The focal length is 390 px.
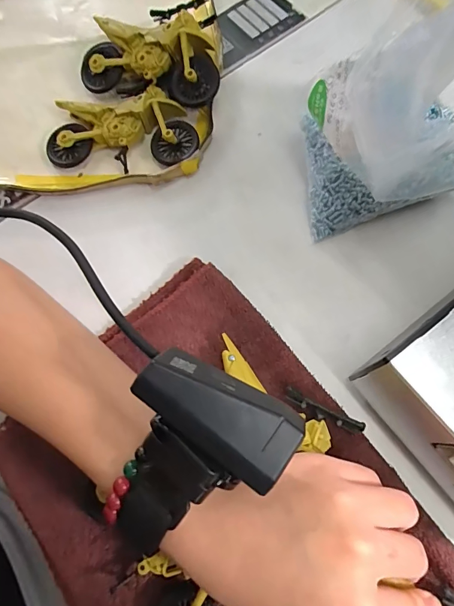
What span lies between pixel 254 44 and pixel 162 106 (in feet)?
0.377

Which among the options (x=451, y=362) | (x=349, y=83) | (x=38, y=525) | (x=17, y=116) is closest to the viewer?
(x=451, y=362)

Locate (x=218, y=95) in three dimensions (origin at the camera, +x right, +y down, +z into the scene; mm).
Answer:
(-7, -175, 331)

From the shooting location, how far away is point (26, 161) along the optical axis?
323 mm

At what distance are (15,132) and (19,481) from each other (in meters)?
0.277

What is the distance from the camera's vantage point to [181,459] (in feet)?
0.522

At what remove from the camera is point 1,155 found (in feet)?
1.080

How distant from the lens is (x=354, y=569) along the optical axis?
0.513ft

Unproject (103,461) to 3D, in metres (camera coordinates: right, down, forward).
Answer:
(-0.060, 0.076, 0.189)

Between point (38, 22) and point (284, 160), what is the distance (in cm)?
28.2

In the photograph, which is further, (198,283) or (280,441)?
(198,283)

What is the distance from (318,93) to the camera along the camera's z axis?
0.767 ft

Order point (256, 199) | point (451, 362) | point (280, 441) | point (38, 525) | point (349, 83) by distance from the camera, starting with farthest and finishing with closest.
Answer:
point (256, 199), point (38, 525), point (349, 83), point (451, 362), point (280, 441)

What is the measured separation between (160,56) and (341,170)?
0.567 ft

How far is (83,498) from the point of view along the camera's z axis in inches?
9.47

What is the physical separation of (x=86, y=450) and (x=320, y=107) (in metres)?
0.231

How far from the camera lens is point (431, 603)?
0.197 metres

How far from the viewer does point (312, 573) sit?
15.8cm

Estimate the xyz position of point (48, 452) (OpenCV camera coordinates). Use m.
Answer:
(-0.115, 0.096, 0.252)

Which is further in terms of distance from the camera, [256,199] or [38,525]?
[256,199]

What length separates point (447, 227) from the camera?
289 mm

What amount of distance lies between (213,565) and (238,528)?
1.9cm

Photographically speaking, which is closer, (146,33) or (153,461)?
(153,461)
